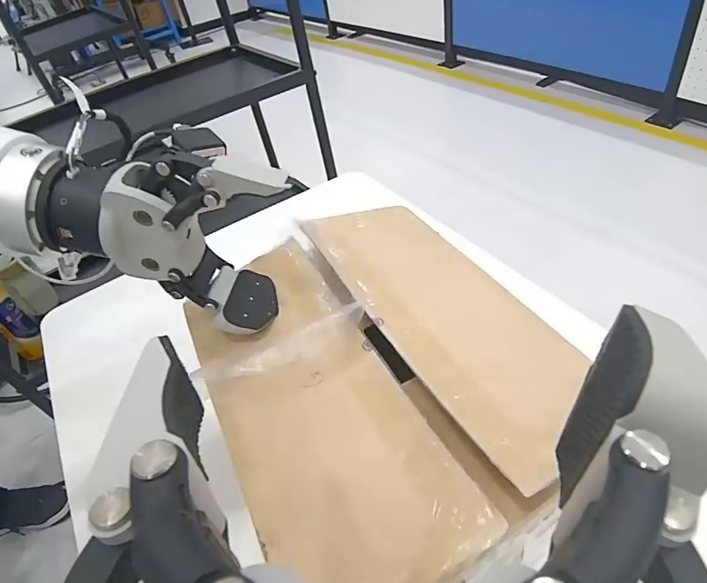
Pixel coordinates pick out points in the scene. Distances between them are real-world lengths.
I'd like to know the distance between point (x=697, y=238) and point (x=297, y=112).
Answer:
They're about 206.7 cm apart.
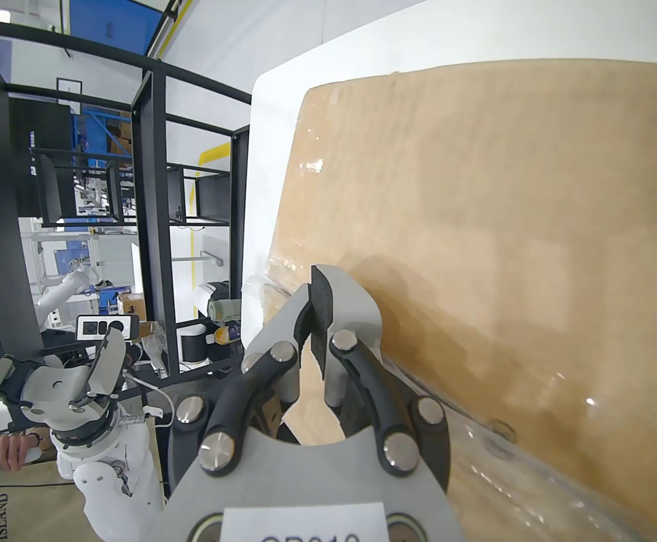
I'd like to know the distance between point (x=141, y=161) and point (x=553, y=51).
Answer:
They're about 91.3 cm apart.
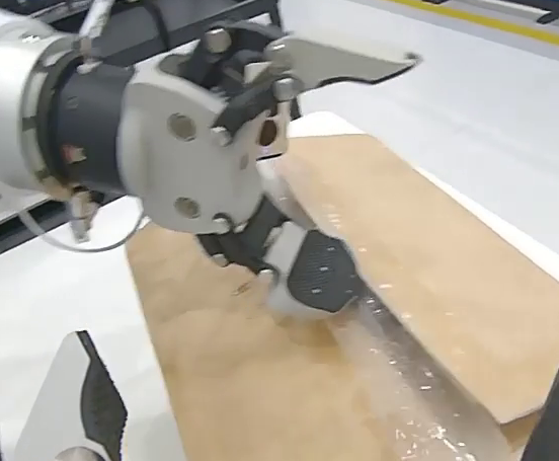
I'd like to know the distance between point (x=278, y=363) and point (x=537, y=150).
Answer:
They're about 163.5 cm apart.
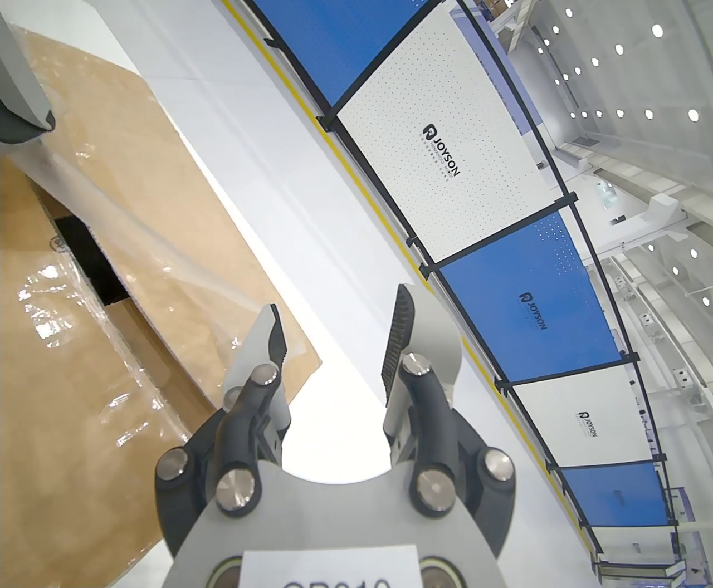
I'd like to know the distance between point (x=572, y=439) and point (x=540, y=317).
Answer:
They're about 156.4 cm apart.
